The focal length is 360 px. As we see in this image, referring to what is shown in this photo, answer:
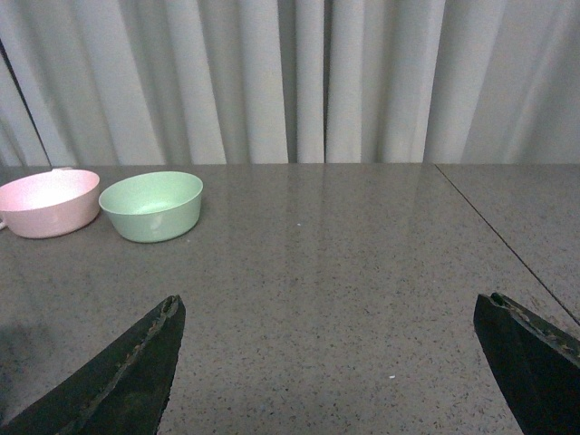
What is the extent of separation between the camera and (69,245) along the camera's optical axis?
41.2 centimetres

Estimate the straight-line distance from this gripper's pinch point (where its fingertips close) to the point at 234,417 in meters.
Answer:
0.175

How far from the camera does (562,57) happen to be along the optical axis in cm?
56.8

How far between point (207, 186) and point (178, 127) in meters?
0.149

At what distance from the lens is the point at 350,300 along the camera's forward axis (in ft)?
1.073

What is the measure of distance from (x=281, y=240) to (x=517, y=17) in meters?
0.492

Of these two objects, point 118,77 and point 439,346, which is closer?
point 439,346

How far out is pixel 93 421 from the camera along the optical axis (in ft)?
0.203

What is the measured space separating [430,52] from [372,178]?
0.670 ft

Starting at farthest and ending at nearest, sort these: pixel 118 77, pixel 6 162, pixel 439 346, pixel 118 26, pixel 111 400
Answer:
pixel 6 162, pixel 118 77, pixel 118 26, pixel 439 346, pixel 111 400

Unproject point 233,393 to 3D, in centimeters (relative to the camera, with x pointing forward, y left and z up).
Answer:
(24.8, 3.9, -11.9)

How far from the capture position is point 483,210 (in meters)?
0.475

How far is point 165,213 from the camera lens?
38.8 cm

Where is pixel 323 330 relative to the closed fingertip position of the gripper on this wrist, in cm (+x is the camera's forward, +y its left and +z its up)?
(19.7, -2.0, -6.7)

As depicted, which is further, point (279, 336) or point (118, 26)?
point (118, 26)

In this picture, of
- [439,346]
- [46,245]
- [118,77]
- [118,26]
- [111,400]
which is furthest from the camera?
[118,77]

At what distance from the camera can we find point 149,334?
0.080 meters

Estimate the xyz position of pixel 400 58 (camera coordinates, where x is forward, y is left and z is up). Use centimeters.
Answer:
(55.9, -17.1, 25.5)

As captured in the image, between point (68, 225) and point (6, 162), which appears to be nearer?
point (68, 225)

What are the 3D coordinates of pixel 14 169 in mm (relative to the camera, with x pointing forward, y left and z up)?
(634, 489, 92)

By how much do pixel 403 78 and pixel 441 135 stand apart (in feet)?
0.412

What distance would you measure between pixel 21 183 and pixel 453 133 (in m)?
0.657

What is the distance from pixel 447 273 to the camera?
14.20 inches

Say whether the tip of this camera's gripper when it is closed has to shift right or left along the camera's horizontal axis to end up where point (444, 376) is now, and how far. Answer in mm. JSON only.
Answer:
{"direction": "right", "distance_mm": 102}

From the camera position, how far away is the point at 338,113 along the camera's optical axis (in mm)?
593

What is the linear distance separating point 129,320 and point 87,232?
0.179m

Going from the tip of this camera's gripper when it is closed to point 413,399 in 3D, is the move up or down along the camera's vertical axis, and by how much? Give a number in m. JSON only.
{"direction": "down", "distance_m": 0.097}
